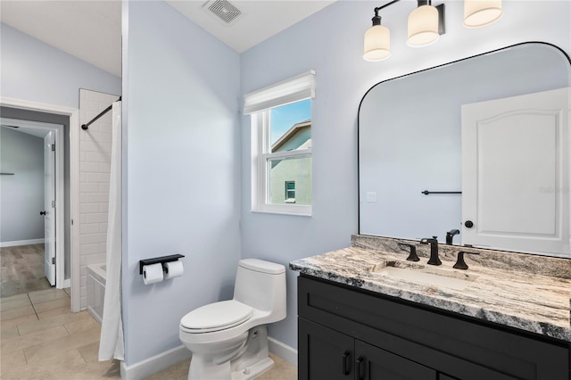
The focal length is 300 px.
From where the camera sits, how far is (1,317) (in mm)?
2957

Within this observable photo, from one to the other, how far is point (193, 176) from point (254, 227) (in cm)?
66

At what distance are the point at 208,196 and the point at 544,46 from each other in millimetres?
2172

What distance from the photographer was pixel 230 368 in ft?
6.44

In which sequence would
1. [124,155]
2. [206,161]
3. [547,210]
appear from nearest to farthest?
[547,210]
[124,155]
[206,161]

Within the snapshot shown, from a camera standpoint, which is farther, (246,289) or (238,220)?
(238,220)

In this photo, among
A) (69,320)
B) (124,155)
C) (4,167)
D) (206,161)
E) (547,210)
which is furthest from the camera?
(4,167)

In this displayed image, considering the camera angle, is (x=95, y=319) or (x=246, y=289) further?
(x=95, y=319)

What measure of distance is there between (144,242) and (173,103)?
102 cm

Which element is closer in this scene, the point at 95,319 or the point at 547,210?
the point at 547,210

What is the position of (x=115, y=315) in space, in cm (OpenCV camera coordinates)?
(-115, 85, 206)

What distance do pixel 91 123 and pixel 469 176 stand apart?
3386 mm

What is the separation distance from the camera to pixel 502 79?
1.34m

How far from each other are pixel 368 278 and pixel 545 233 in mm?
761

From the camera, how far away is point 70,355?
229 cm

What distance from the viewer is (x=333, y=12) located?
1.99m

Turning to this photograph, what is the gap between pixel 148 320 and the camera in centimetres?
210

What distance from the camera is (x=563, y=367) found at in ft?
2.54

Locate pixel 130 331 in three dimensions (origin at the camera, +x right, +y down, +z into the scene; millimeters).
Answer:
(-1026, 937, 2014)

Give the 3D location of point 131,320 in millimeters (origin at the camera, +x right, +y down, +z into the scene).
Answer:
(-1023, 869, 2020)

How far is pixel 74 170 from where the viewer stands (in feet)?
10.3

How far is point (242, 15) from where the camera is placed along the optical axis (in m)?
2.24

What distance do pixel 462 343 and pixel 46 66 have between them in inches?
151
